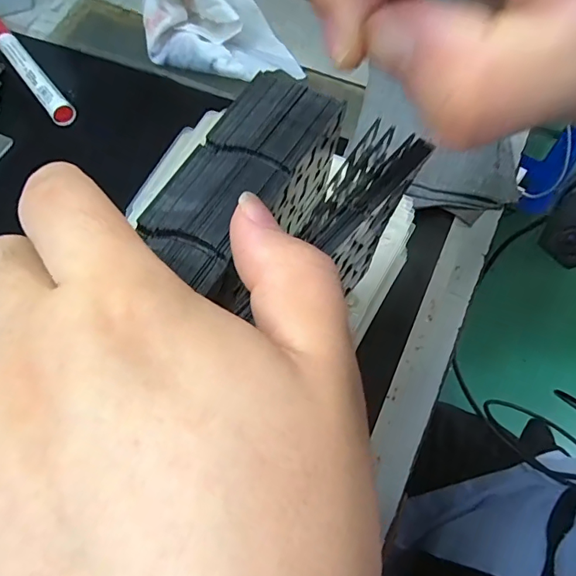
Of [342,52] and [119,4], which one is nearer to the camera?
[342,52]

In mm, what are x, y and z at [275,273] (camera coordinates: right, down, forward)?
(-3, -3, 103)

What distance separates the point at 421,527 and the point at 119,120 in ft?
1.402

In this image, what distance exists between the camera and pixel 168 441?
2.82 inches

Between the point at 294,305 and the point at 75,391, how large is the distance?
0.047m

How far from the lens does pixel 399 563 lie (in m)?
0.354

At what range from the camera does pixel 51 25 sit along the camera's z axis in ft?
1.244

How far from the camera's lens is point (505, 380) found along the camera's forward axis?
1.303 metres

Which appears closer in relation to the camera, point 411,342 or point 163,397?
point 163,397

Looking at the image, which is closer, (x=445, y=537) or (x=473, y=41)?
(x=473, y=41)

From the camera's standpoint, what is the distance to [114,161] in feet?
1.287

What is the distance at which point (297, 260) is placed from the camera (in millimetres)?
102

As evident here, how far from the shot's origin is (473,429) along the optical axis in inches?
17.52

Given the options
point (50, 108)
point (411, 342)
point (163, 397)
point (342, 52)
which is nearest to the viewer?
point (163, 397)

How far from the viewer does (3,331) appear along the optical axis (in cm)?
9.0

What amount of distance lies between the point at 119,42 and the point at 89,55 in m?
0.026

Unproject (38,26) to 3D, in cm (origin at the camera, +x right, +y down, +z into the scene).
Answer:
(-21.1, -22.0, 37.8)

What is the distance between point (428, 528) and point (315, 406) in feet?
1.141

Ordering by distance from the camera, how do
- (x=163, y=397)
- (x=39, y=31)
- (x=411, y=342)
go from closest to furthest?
(x=163, y=397) → (x=411, y=342) → (x=39, y=31)

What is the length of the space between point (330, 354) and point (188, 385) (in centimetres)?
3.1

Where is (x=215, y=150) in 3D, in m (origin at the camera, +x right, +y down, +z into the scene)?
(-0.023, -0.042, 0.139)

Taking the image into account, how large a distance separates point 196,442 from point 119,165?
0.371m

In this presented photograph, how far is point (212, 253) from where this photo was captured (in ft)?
0.418
